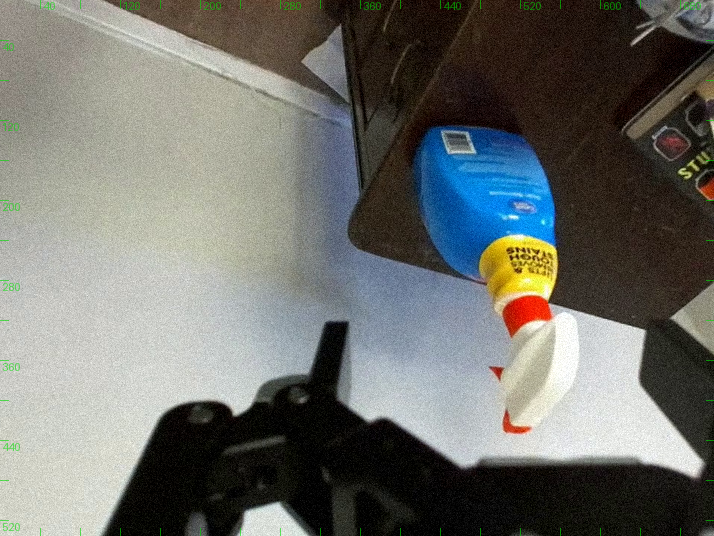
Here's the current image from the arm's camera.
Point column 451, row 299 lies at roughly 101.4 centimeters from the camera.
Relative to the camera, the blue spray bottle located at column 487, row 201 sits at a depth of 41.9 centimeters.
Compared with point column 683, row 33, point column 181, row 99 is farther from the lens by 68.1 centimeters.
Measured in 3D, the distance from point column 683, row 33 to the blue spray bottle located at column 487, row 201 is 20.0 centimeters.
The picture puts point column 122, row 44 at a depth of 113.2 centimeters.
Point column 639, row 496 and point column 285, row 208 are 94.1 centimeters apart.
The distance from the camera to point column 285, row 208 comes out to 99.8 centimeters.
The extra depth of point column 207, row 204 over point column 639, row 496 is 83.7 centimeters.
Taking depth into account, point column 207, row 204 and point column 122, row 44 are 45.9 centimeters apart.
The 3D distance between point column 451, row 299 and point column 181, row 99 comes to 64.9 centimeters.
